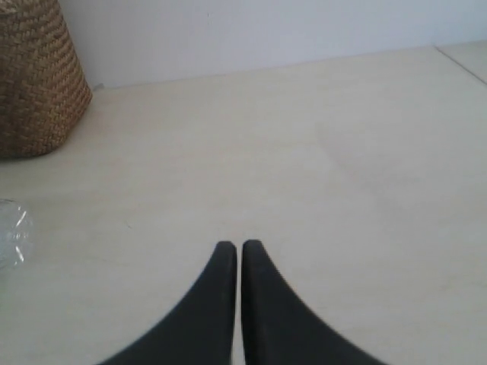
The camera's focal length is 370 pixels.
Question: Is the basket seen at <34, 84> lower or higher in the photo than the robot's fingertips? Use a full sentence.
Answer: The basket seen at <34, 84> is higher in the photo.

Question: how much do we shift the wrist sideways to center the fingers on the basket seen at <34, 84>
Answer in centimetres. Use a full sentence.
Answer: The TCP must translate sideways to align with the basket seen at <34, 84>, by 24.0 cm left.

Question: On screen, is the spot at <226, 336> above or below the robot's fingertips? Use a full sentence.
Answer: The spot at <226, 336> appears below the robot's fingertips in the picture.

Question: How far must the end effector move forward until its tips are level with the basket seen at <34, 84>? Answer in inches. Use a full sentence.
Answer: The along-axis distance from the fingertips to the basket seen at <34, 84> works out to 13.9 in.

